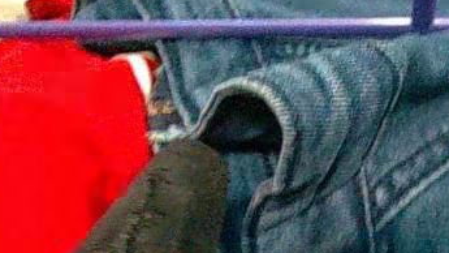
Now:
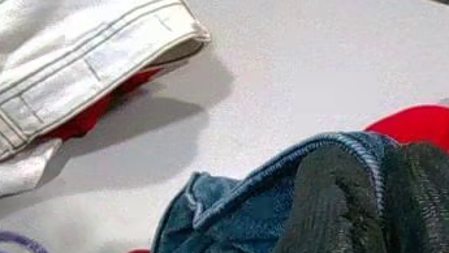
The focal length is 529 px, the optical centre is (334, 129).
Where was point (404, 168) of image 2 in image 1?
on the gripper
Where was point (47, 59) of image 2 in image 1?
out of view
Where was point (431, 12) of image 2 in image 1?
out of view
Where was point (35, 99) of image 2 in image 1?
out of view
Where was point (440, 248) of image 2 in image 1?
on the gripper
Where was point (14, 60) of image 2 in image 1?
out of view
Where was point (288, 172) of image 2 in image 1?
on the gripper
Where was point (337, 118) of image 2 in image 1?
out of view
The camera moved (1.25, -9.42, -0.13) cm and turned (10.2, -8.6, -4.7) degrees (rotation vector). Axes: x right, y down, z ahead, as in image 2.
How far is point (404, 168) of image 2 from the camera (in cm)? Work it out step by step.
In image 1: it moves with the camera, so can't triangulate
Estimated depth ≈ 8.5 cm
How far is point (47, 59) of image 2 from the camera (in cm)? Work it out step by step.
In image 1: out of view, so can't triangulate
Estimated depth ≈ 33.6 cm
